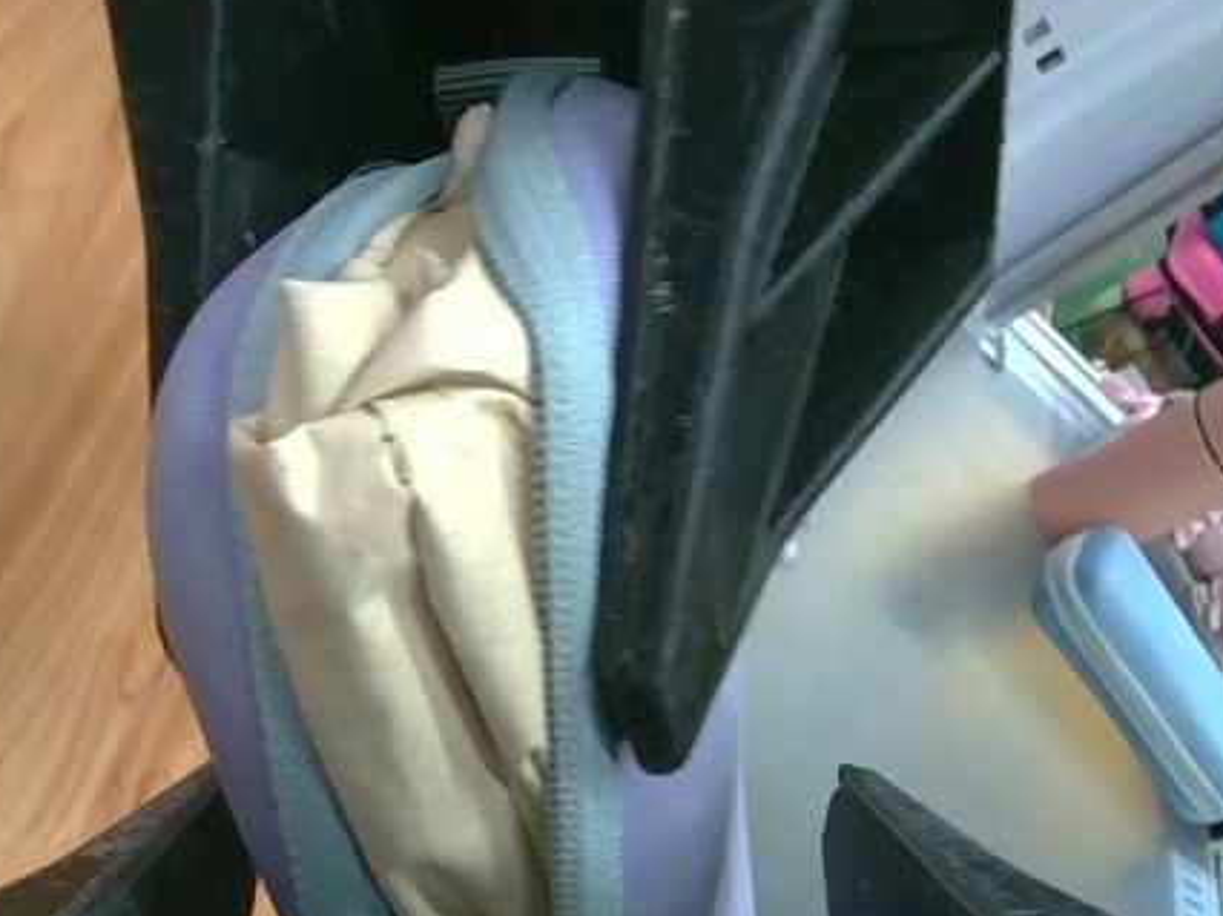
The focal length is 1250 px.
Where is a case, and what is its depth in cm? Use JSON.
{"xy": [1109, 613], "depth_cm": 68.0}
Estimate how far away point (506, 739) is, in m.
0.092
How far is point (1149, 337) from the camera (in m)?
2.821
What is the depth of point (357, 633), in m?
0.087
